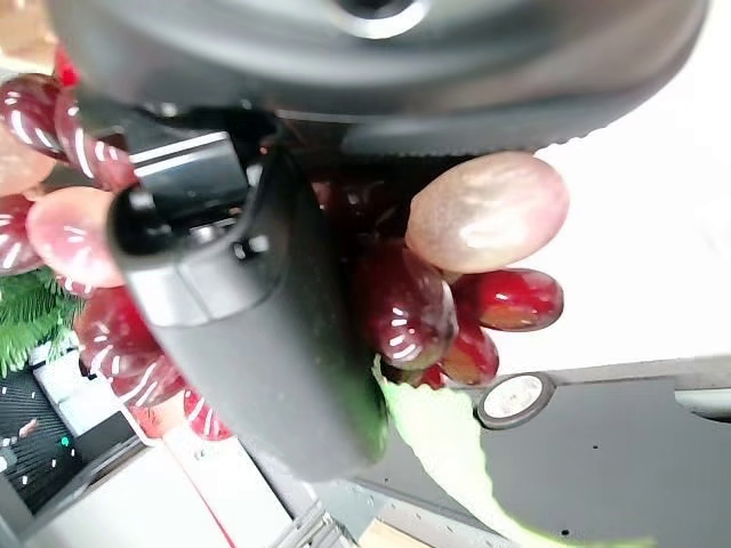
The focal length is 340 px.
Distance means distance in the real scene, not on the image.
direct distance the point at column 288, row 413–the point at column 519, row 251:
59mm
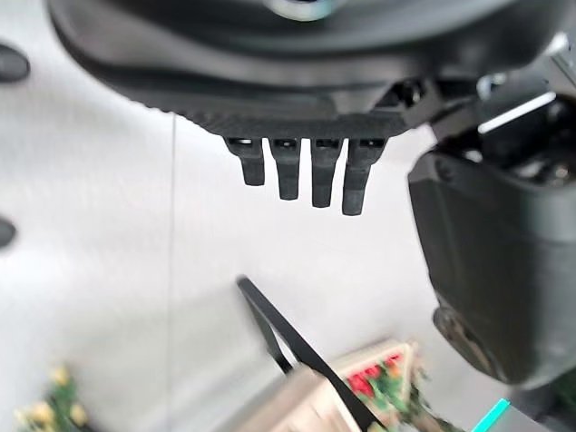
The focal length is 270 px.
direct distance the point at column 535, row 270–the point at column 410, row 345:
1381mm
